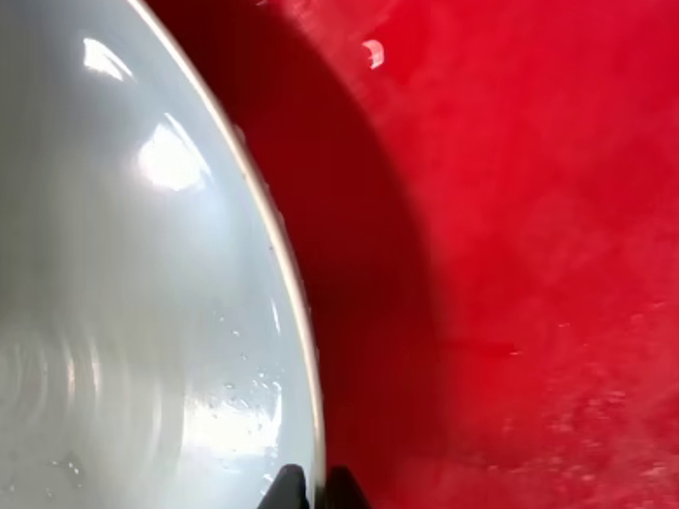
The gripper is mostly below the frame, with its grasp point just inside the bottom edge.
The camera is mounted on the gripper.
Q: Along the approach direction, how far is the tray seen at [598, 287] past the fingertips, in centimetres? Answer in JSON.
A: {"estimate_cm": 0.8}
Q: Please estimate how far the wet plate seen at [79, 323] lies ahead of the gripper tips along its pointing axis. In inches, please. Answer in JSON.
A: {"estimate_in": 1.2}
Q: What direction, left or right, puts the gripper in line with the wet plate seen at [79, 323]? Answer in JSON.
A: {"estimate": "left"}
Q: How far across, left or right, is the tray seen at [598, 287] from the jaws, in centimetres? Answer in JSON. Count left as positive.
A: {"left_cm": -4.5}
